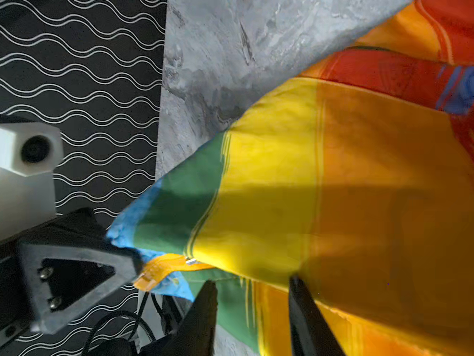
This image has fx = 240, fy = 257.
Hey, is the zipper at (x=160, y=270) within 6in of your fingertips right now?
yes
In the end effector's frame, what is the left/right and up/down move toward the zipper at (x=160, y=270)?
2.2in left, then 1.5in down
